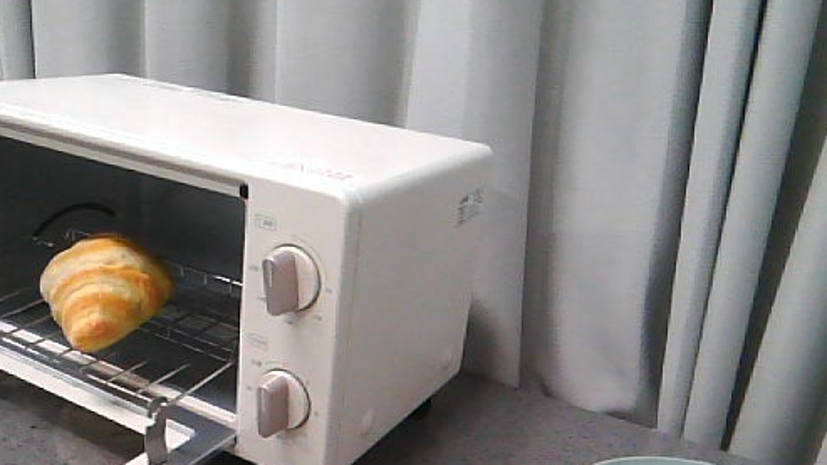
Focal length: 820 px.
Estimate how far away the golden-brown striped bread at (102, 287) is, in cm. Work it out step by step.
Real size ≈ 7.7 cm
Opposite edges: (54, 317), (154, 257)
Size in pixels = √((154 − 54)² + (317 − 257)²) = 117 px
Depth = focal length × real size ÷ size in pixels = 820 × 7.7 ÷ 117 = 54.0 cm
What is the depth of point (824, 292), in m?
0.573
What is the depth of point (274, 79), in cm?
74.5
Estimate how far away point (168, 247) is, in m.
0.740
